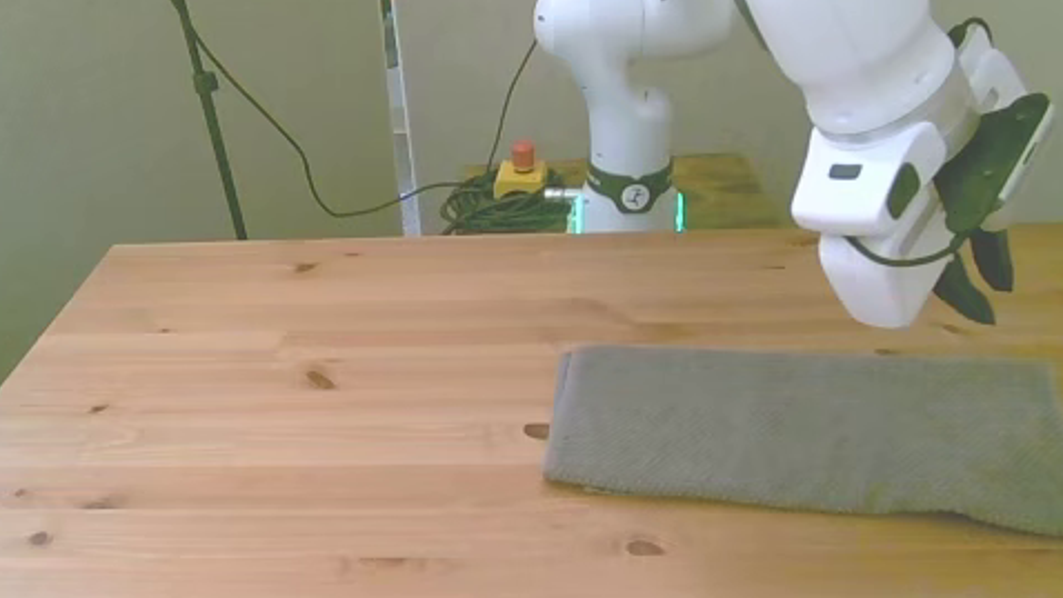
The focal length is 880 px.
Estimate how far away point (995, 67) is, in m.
0.568
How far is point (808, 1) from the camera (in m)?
0.461
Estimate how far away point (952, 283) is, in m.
0.610
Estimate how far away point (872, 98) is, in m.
0.497
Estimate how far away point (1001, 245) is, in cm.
61.9
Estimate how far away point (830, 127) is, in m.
0.526
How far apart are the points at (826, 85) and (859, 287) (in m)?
0.129
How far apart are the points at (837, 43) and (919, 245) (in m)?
0.154
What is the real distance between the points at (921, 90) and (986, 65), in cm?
10.8
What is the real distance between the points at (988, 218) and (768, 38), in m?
0.230
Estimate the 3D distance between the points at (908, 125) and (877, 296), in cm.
10.4
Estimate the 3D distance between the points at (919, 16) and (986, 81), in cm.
12.5
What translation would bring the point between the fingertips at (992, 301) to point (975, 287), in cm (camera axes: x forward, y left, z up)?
-3.7, 3.3, 0.9
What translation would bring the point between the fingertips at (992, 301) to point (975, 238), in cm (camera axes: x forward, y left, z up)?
-3.2, 3.0, 4.3
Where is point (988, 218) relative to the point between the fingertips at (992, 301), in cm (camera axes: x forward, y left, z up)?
-4.1, 2.6, 5.7
